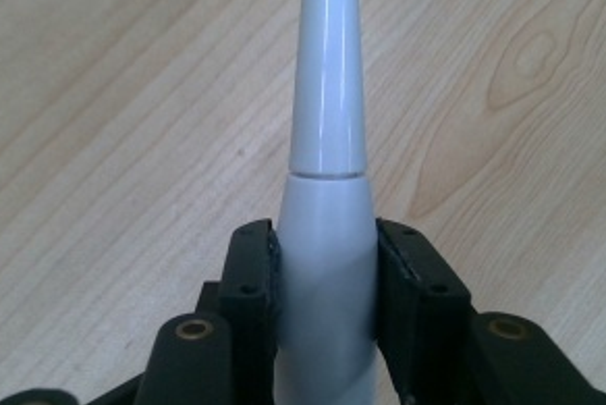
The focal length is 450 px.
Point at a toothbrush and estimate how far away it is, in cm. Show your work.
Position in the image: (326, 227)
Endpoints: (276, 232), (374, 233)
Apparent size = sqrt((374 - 276)**2 + (233 - 232)**2) = 98 px
Real size ~ 2.0 cm
Depth = focal length * real size / apparent size = 450 * 2.0 / 98 = 9.2 cm
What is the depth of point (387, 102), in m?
0.18
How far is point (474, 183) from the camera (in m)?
0.17
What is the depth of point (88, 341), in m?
0.16
